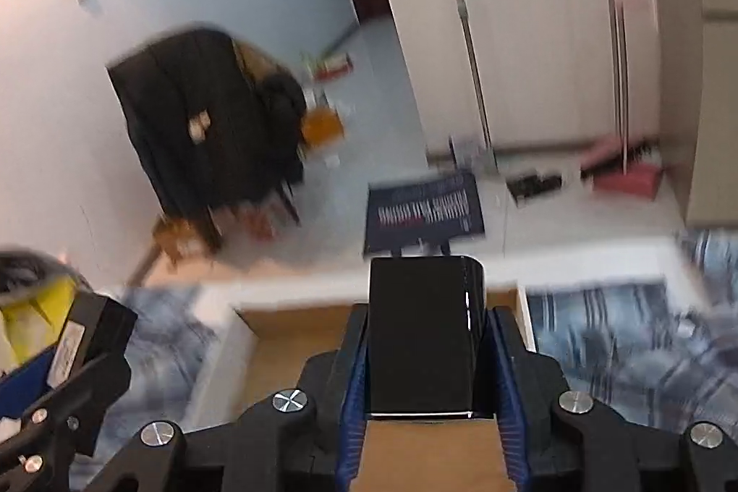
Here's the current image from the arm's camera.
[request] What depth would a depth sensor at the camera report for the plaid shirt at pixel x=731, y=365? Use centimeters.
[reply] 23.0
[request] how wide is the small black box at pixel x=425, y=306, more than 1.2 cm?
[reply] yes
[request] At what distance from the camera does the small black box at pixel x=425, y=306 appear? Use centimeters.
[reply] 10.8
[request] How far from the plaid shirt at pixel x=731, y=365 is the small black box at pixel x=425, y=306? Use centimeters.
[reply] 25.0
